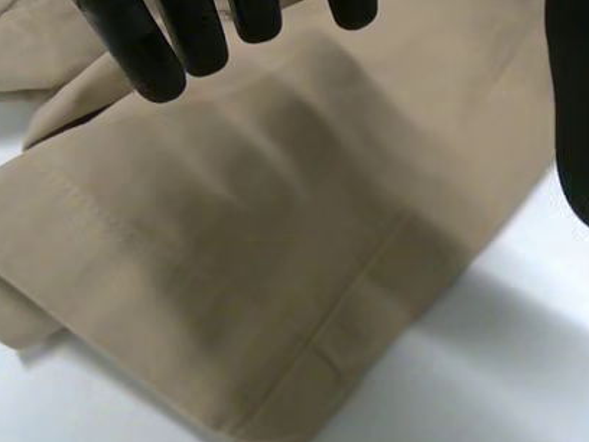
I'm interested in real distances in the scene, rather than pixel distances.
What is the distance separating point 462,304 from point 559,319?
1.11 inches

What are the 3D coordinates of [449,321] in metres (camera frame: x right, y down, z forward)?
(0.048, 0.031, 0.173)

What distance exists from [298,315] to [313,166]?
2.26 inches

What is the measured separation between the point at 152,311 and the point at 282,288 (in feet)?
0.14

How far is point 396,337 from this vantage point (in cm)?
17.4

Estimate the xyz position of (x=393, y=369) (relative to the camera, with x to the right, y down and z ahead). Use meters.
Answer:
(0.029, 0.044, 0.170)

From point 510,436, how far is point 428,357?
0.03 meters

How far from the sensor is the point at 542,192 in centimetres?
18.5

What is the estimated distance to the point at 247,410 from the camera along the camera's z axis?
167 mm

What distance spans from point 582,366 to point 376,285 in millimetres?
64

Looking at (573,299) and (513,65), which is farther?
(513,65)

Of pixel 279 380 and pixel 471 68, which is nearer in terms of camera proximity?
pixel 279 380

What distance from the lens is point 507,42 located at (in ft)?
0.76

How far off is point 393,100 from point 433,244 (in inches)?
2.60

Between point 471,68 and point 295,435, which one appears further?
point 471,68

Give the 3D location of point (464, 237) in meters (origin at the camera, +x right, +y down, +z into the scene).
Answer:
(0.056, 0.006, 0.186)

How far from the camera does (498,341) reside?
16.4 centimetres

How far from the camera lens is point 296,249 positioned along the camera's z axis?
0.636 ft

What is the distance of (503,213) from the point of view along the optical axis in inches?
7.38

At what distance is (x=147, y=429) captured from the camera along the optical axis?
178mm

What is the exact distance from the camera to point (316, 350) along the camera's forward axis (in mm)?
175
